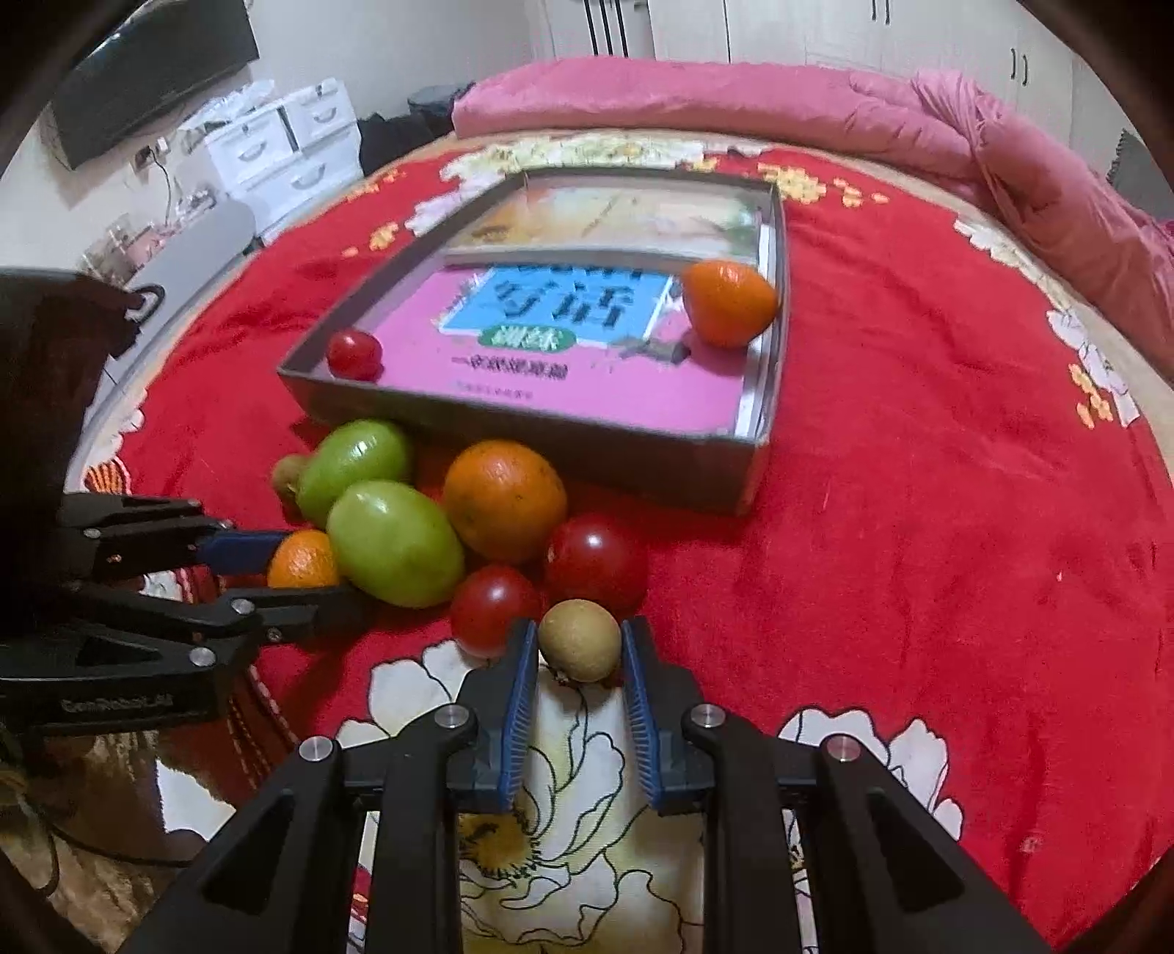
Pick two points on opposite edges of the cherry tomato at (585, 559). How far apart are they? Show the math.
Physical size ≈ 3.1 cm
Endpoints: (548, 548), (647, 577)
Size in the image = √((647 − 548)² + (577 − 548)²) = 103 px
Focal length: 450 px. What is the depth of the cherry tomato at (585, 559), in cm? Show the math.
Depth = focal length × physical size / size in the image = 450 × 3.1 / 103 = 13.5 cm
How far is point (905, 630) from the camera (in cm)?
11.1
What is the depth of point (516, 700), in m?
0.085
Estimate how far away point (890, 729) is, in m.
0.096
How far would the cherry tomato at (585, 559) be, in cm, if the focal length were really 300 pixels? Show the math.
Depth = focal length × physical size / size in the image = 300 × 3.1 / 103 = 9.0 cm
